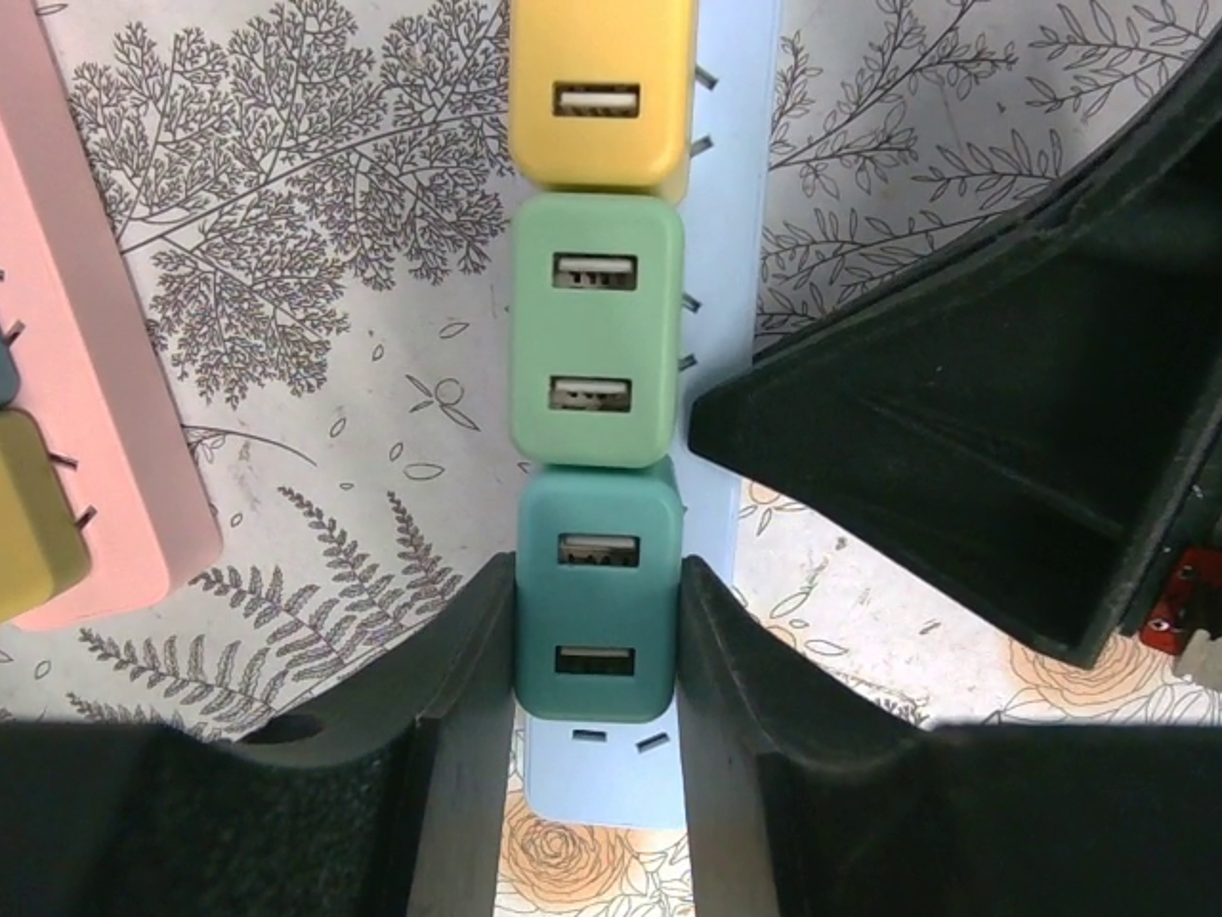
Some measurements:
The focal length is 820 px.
Could a parallel gripper set to 60 mm close around the teal plug at 600,514? Write 1 for yes and 0 for no.

1

Identify whichever of the light blue power strip at 606,778 and the teal plug at 600,514 lies farther from the camera.

the light blue power strip

How far into the scene is the pink power strip at 21,201, counting from the camera? Use mm.

168 mm

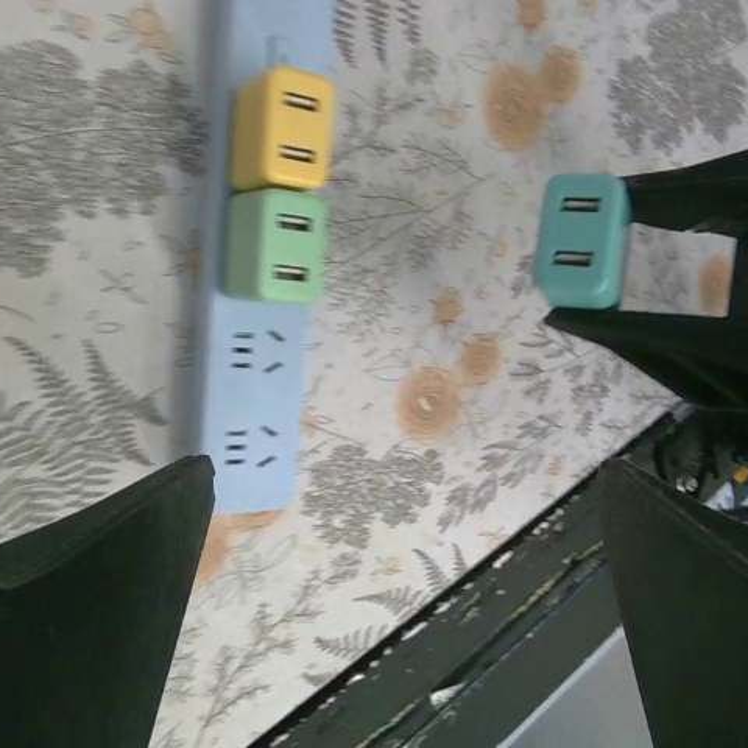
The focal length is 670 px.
Could a parallel gripper set to 60 mm close around the yellow plug at 285,100? Write 1 for yes and 0 for no.

1

Identify whichever of the light blue power strip at 271,31 and the teal plug at 588,206 lies farther from the camera.

the light blue power strip

How far into the scene is the yellow plug at 285,100, counting from the camera? Use mm.

233 mm

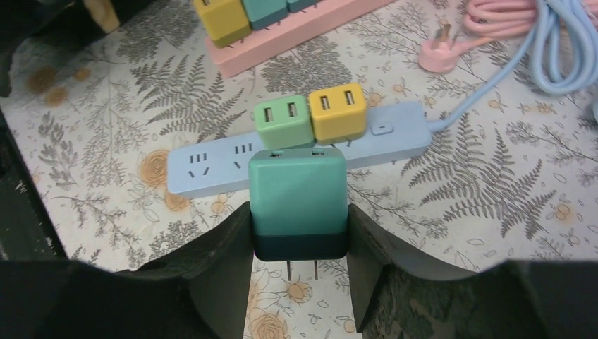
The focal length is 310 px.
Identify whichever of the yellow plug at 337,102 and the pink power strip at 331,13 lies farther from the camera.

the pink power strip

How far into the scene is the teal plug at 297,176, counting from the camera? Use mm.

120 mm

